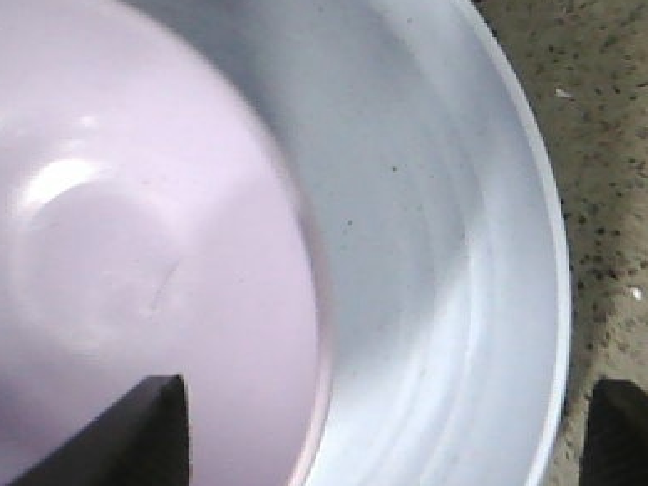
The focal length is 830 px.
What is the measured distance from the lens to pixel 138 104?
0.20m

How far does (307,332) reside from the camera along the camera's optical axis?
0.615 ft

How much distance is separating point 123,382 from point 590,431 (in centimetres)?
13.3

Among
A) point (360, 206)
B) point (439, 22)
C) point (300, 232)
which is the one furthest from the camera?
point (360, 206)

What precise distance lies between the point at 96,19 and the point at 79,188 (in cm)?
6.1

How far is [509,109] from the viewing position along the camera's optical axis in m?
0.18

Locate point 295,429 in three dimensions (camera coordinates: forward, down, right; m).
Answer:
(0.170, 0.038, -0.006)

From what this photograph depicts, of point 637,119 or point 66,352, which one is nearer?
point 637,119

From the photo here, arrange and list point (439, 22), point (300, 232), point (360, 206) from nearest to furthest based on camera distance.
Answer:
point (300, 232) → point (439, 22) → point (360, 206)

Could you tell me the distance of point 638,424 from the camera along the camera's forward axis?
98 millimetres

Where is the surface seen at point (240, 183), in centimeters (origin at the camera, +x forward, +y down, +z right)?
(19.6, -1.4, -1.9)

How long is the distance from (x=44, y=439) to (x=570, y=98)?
0.506 feet

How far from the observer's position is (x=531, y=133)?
17.2 cm

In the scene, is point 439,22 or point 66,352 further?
point 66,352

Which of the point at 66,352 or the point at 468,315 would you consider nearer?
the point at 468,315

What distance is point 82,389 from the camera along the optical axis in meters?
0.22

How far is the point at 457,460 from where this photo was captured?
199mm

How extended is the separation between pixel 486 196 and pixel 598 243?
34mm

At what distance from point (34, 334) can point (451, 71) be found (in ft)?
0.41

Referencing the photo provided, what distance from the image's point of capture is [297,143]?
19.7cm

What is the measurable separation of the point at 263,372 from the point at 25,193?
76 mm

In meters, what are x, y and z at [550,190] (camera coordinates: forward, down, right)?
(0.172, -0.011, 0.048)

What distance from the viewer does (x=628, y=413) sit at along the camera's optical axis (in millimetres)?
102
